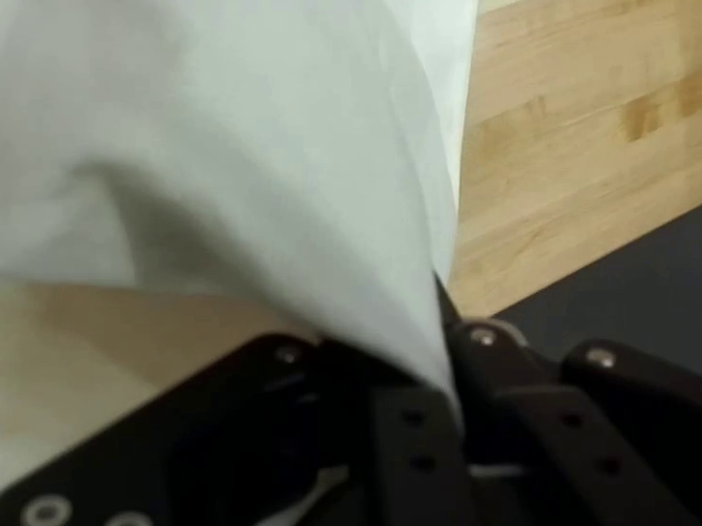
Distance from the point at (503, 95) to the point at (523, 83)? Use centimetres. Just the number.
1.3
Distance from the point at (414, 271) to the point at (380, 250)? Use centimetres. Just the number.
0.8
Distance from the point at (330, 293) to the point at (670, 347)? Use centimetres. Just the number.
227.0
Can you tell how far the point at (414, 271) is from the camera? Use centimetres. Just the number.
13.3
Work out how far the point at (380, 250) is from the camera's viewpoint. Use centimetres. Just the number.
13.1
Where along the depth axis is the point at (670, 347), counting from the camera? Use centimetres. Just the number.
218.3
